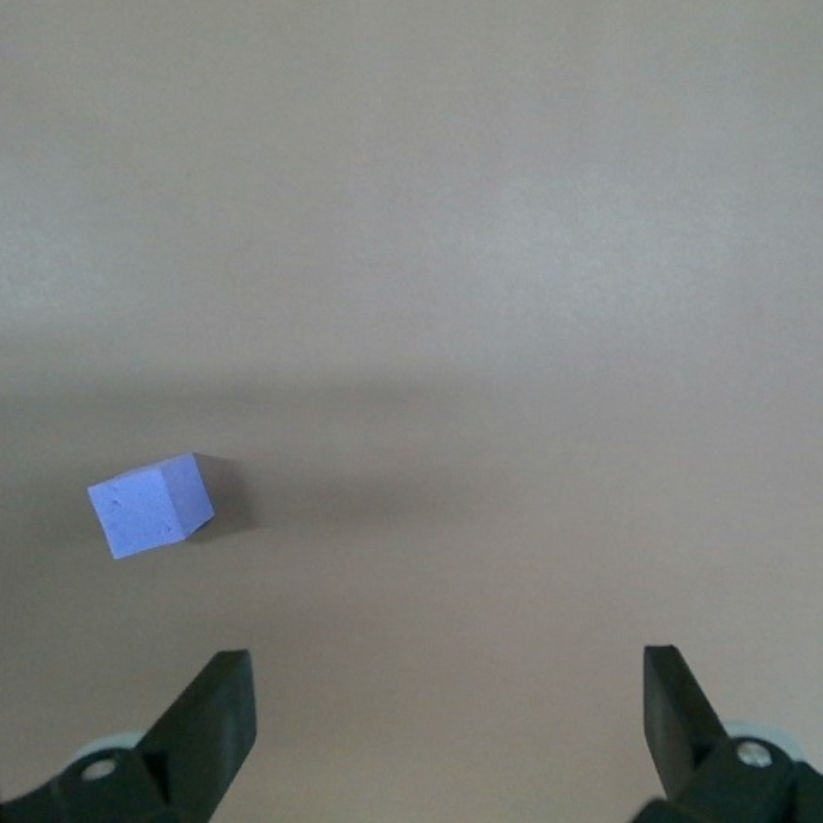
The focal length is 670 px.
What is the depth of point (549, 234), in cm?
55.6
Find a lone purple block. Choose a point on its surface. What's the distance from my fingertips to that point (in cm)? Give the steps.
Where the fingertips would meet: at (451, 655), depth ~ 16.4 cm
Lone purple block: at (153, 506), depth ~ 51.3 cm
Ahead = object depth - fingertip depth = 51.3 - 16.4 = 34.9 cm
Right of the fingertips ~ -25.4 cm
Down from the fingertips ~ 1.2 cm
Straight-line distance = sqrt(ahead**2 + right**2 + down**2) = sqrt(34.9**2 + (-25.4)**2 + 1.2**2) = 43.2 cm
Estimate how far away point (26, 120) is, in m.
0.523
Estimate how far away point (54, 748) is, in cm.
60.4
